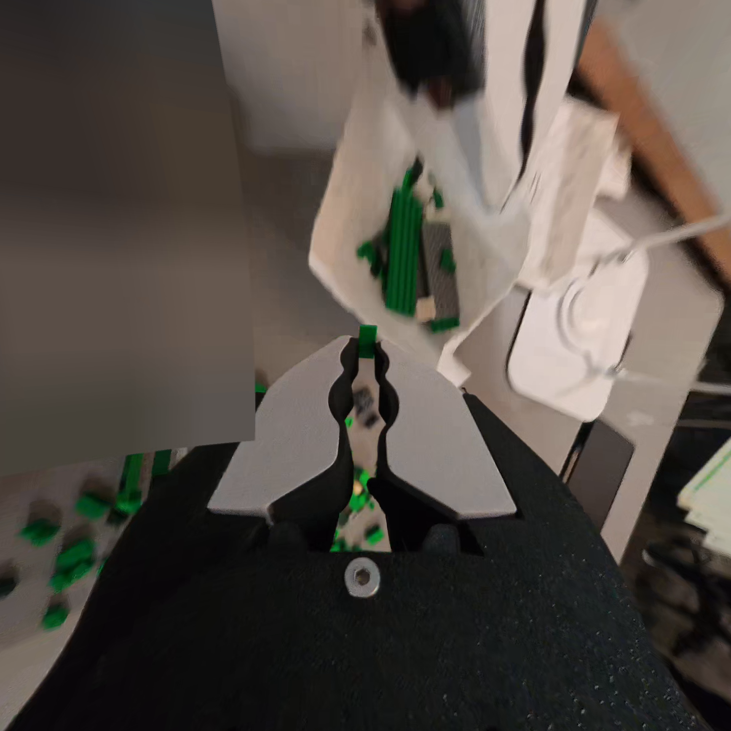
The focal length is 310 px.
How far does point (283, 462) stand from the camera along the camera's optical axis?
0.238 ft

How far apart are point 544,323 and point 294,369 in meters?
0.334

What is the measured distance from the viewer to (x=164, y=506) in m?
0.063

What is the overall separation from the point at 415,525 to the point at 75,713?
58 millimetres

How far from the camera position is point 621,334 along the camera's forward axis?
38.9 cm

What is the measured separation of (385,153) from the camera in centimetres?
20.5

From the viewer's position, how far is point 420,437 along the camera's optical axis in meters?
0.080

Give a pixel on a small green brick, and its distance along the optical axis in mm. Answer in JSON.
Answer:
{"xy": [367, 334], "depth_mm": 143}

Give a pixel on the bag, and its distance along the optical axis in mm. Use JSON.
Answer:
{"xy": [356, 221], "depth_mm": 212}

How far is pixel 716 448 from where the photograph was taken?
1.443m

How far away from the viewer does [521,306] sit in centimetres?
33.7

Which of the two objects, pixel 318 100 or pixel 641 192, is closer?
pixel 318 100

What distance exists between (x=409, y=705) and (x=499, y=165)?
0.564 ft

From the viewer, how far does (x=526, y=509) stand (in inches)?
2.50

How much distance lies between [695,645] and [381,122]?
2.784m

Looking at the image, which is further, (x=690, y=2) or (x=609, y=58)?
(x=690, y=2)

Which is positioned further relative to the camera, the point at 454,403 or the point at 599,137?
the point at 599,137

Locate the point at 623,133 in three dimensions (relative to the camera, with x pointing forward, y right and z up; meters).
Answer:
(0.356, 0.300, 0.270)

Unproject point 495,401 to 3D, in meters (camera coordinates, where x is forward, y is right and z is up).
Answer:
(0.334, 0.142, -0.040)
